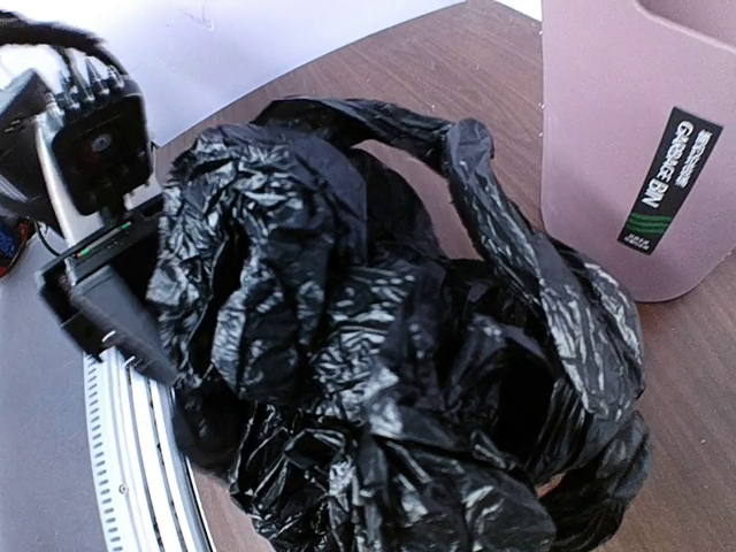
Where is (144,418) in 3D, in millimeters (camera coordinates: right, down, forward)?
(-243, 153, 346)

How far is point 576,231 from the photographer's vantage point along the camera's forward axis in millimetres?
275

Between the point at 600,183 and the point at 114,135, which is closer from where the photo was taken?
the point at 114,135

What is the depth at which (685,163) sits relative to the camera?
0.481ft

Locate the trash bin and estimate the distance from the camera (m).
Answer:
(627, 127), 0.162 m

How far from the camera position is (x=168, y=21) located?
0.481 meters

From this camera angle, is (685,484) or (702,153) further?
(685,484)

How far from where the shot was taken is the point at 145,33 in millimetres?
478

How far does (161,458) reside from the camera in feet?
1.047

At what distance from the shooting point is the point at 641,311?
280 mm

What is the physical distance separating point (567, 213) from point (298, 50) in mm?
574

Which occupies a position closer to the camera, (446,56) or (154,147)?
(446,56)

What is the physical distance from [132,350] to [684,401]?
1.200ft

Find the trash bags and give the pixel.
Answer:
[391,345]

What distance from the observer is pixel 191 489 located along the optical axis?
0.976ft

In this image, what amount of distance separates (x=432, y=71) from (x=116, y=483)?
2.162ft

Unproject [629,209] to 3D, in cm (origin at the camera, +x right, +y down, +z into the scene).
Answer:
(15.8, -3.9, 20.3)

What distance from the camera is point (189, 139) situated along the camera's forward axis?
0.595 metres

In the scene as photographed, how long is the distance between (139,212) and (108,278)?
1.57 inches
